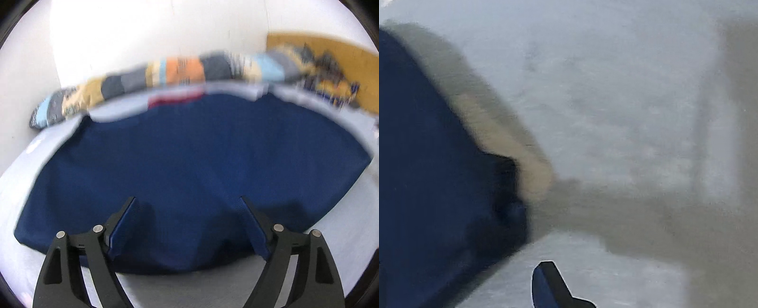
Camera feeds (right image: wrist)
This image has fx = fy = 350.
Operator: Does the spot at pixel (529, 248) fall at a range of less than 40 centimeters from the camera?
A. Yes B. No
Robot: A.
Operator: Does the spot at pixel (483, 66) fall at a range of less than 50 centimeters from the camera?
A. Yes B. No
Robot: A.
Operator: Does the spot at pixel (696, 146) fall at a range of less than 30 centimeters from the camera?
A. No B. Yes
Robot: B.
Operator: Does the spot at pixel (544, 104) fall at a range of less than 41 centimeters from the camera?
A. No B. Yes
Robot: B.
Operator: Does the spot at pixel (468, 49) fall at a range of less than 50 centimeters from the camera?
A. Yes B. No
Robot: A.
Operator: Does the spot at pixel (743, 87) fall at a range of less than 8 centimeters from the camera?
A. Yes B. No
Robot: B.
